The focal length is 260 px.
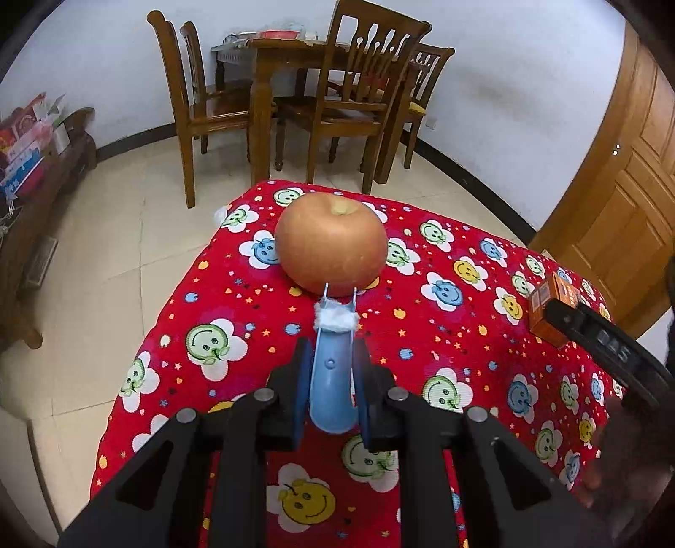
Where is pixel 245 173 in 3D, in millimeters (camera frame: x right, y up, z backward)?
(-498, 588, -1300)

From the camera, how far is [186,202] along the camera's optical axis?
1.074 metres

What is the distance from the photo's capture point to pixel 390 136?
46.03 inches

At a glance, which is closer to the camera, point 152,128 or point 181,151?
point 181,151

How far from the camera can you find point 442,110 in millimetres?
1497

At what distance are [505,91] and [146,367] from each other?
1914 millimetres

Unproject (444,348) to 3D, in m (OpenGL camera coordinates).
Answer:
(0.075, -0.048, -0.163)

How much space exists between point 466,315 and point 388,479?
0.134m

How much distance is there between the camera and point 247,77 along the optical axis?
4.728 feet

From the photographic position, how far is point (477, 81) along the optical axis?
1.141 metres

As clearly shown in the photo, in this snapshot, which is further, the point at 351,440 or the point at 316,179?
the point at 316,179

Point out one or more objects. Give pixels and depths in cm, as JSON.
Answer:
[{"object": "apple", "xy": [331, 249], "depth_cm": 14.7}]

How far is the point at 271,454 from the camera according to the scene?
10.6cm

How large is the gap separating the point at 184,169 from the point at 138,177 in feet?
2.109

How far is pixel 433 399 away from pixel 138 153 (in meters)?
2.251

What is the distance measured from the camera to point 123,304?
27.68 inches

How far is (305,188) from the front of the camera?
26.0 cm

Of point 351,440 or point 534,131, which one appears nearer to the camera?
point 351,440
